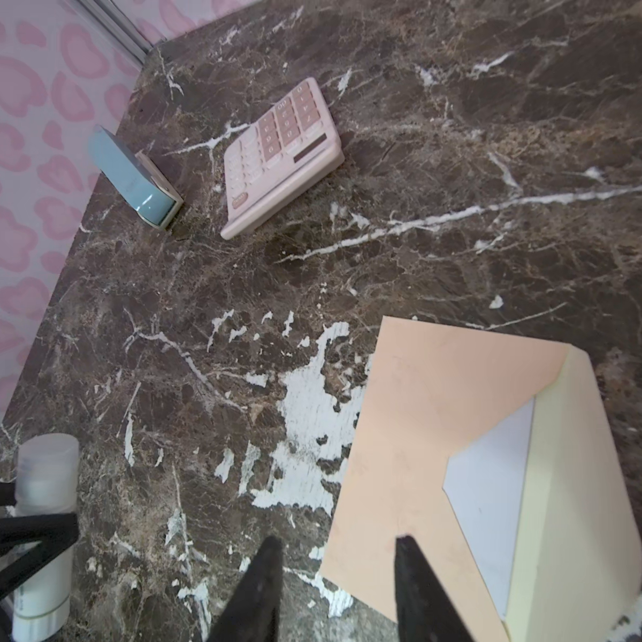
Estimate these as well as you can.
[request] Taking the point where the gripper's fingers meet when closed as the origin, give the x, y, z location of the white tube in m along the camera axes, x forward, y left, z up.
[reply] (0.089, 0.146, -0.013)
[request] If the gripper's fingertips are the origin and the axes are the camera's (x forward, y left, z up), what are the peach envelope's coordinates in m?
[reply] (0.082, -0.100, -0.061)
